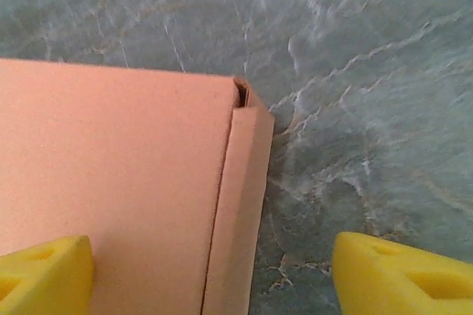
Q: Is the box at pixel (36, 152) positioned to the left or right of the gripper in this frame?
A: left
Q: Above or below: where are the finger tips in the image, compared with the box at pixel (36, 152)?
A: below
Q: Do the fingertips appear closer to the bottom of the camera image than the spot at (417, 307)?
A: no
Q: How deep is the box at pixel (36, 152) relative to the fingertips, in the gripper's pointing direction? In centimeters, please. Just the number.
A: 2.4
